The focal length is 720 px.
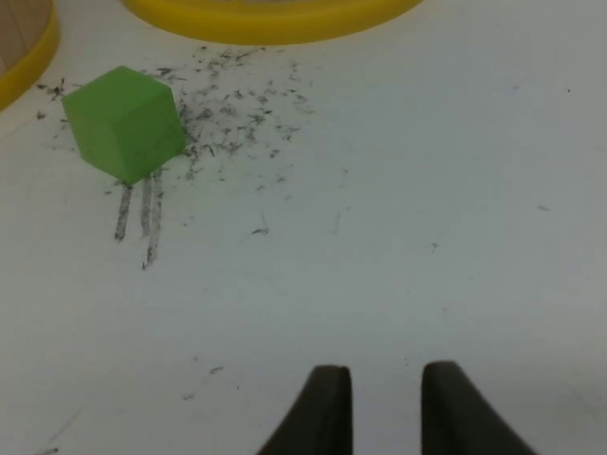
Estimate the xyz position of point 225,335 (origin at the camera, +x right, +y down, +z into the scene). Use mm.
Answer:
(-29, 40, 272)

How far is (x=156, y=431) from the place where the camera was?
246mm

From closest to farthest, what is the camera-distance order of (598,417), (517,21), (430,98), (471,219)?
(598,417), (471,219), (430,98), (517,21)

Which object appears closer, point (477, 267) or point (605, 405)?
point (605, 405)

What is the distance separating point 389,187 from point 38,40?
217 mm

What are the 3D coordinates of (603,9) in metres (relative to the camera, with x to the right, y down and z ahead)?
(0.179, -0.130, 0.425)

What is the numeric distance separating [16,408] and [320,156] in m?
0.168

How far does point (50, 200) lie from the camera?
13.26 inches

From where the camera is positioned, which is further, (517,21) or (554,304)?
(517,21)

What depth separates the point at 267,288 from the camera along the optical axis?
28.8cm

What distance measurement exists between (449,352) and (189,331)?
0.318 ft

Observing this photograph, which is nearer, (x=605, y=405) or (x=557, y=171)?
(x=605, y=405)

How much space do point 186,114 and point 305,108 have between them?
61 mm

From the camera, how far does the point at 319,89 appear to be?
38.7 centimetres

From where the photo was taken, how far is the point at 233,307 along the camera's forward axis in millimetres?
282

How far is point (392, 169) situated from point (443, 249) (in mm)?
55

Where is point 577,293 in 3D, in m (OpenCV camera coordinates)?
(0.105, 0.025, 0.272)

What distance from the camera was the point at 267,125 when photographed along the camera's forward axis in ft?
1.203

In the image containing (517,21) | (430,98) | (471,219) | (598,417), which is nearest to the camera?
(598,417)

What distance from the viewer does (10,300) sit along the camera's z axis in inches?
11.59

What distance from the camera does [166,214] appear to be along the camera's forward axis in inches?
12.74

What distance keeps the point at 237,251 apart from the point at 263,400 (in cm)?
7.4

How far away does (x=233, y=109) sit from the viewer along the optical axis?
0.379 metres
